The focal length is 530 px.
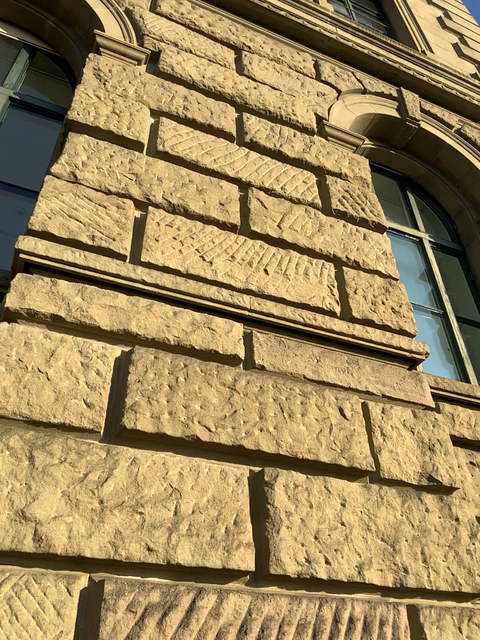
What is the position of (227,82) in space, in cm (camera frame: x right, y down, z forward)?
(-10, -194, 448)

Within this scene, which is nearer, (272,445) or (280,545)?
(280,545)

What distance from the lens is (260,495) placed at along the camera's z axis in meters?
2.26

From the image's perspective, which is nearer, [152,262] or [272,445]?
[272,445]

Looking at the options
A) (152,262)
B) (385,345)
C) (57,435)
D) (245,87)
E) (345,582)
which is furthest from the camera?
(245,87)

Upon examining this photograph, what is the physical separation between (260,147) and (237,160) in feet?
1.04

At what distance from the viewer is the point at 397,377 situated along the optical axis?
3.15 m

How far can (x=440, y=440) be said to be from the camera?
291 cm

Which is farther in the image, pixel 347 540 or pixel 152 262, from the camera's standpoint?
pixel 152 262

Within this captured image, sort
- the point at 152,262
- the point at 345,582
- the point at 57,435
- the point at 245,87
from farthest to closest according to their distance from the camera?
1. the point at 245,87
2. the point at 152,262
3. the point at 345,582
4. the point at 57,435

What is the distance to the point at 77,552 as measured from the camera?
186cm

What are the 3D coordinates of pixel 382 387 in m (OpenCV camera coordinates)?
(0.81, 0.42, 3.02)

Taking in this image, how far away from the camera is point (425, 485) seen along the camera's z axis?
106 inches

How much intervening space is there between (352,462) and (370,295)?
48.2 inches

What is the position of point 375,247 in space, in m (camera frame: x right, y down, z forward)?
(0.96, -0.47, 3.76)

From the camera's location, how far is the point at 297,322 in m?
3.05

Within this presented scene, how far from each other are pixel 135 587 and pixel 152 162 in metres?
2.49

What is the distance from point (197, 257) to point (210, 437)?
1.12 meters

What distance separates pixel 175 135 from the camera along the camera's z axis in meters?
3.69

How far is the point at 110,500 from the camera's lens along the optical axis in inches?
78.1

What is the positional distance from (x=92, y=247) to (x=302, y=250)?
1.36 m

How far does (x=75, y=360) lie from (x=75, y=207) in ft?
3.08

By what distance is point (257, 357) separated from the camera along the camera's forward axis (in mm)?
2828
